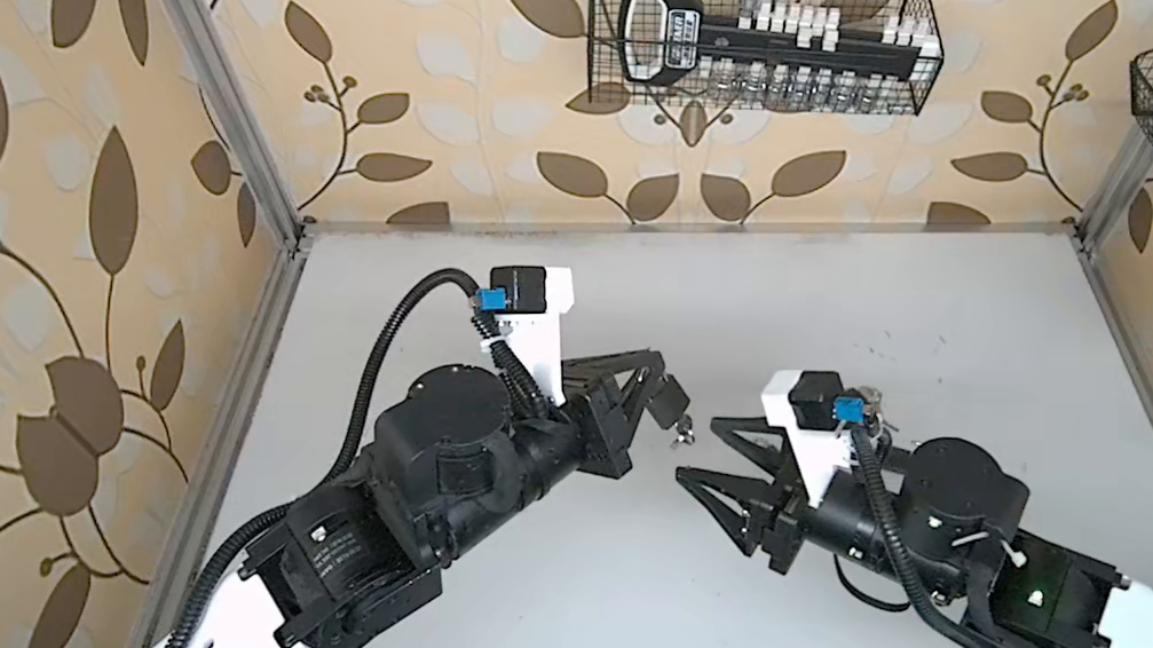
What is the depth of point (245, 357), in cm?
115.3
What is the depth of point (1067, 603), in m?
0.521
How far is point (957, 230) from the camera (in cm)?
123.9
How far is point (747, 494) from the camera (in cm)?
57.6
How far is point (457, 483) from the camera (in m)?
0.457
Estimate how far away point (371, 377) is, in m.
0.581
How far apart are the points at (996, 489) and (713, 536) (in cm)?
20.6
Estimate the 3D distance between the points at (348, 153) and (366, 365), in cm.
67.5
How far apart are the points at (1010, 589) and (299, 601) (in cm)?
42.5
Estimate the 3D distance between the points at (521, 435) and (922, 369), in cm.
72.6
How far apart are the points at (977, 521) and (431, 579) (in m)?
0.314
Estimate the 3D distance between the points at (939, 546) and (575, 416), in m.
0.239
